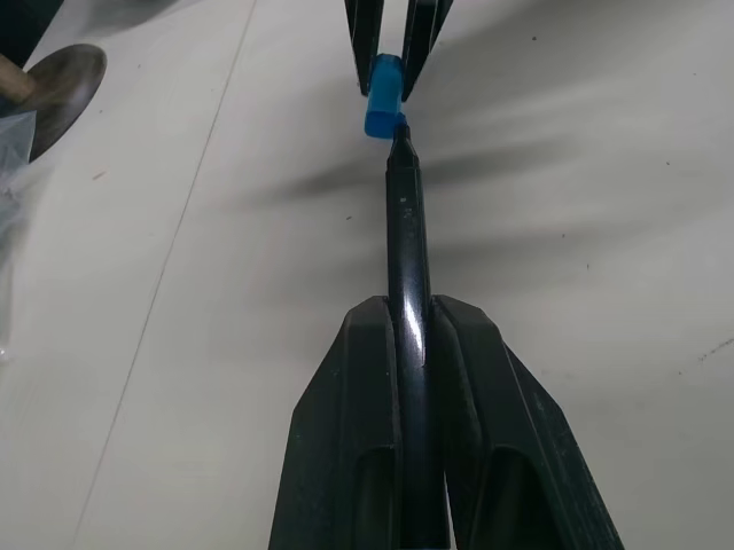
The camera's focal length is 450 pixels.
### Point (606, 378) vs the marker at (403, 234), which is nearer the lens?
the marker at (403, 234)

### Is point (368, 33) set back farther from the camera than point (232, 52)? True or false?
false

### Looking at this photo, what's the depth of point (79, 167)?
36.0 cm

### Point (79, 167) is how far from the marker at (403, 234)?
35.9 cm

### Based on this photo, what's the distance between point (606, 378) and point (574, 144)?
8.7 cm

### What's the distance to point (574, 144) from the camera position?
16.8 cm

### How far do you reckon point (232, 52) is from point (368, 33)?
23.7 cm

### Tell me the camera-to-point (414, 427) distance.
7.9 cm

